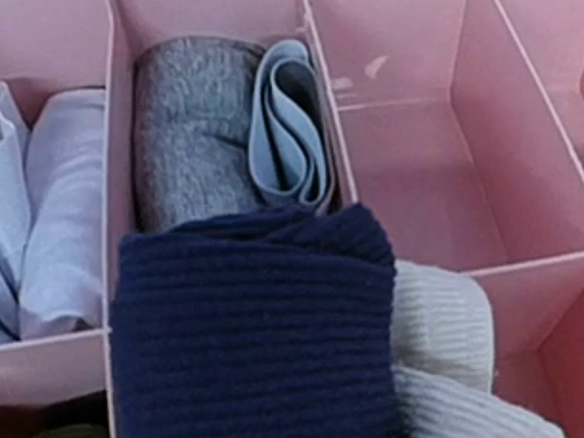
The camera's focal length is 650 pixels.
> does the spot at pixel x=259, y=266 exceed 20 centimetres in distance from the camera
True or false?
false
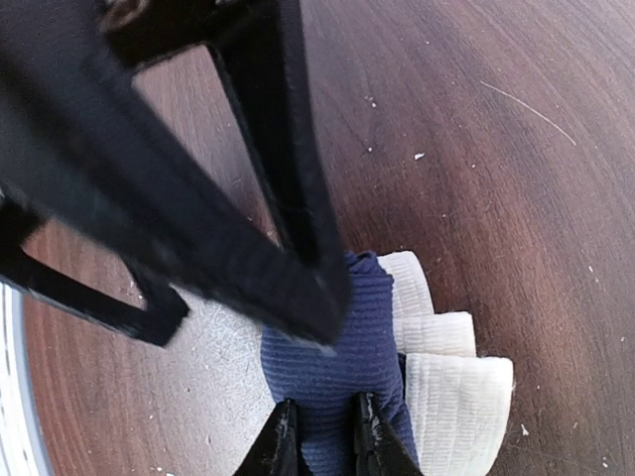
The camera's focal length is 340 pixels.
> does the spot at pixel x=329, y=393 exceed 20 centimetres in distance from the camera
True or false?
false
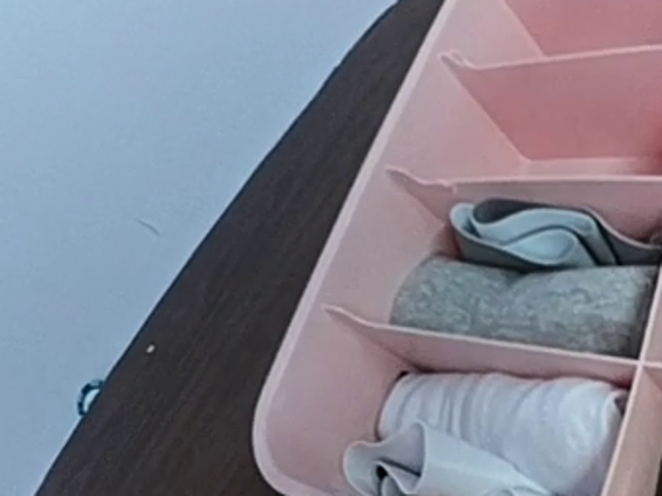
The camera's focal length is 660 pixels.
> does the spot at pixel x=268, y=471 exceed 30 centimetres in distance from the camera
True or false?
false
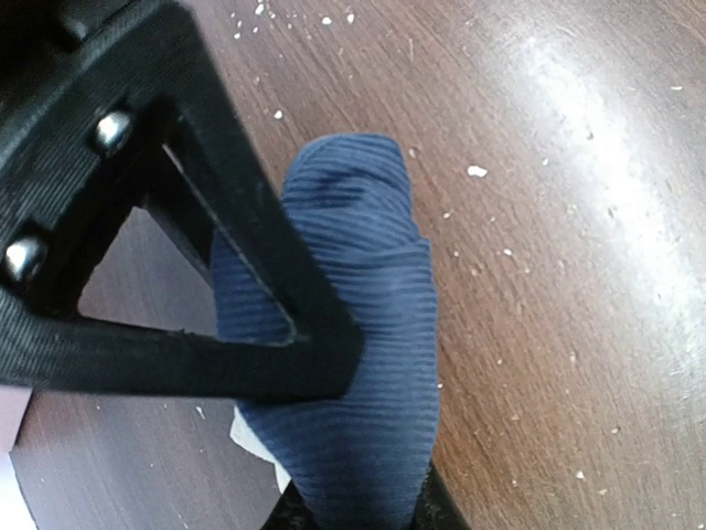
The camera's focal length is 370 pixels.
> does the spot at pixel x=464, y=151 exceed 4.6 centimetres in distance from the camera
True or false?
true
